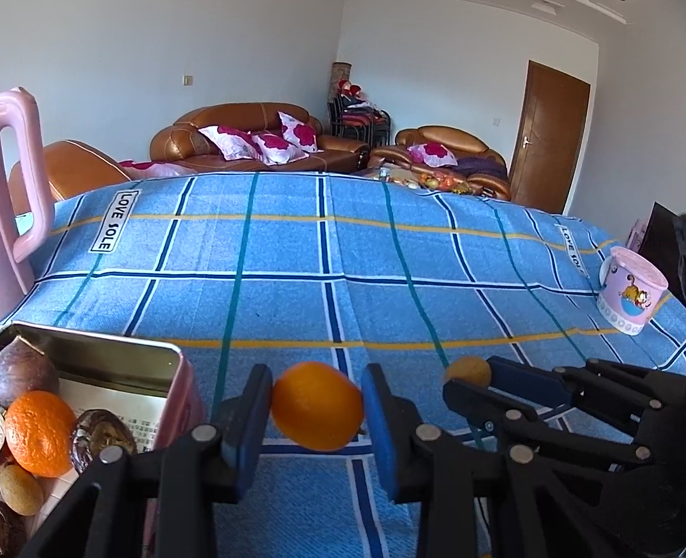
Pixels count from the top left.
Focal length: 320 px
Subtracting the depth of the spot at <235, 205> from that of the spot at <376, 124> gives 320.8 centimetres.
Comparing how far the spot at <539, 140> and the spot at <219, 96> are from the camera, the farther is the spot at <539, 140>.
Seen from the camera, the spot at <368, 482> lies at a depth of 13.6 centimetres.
For the spot at <396, 216> versus the spot at <194, 479>, closer to the camera is the spot at <194, 479>.
The spot at <396, 216> and the spot at <376, 124> sit about 367.4 centimetres from each other.
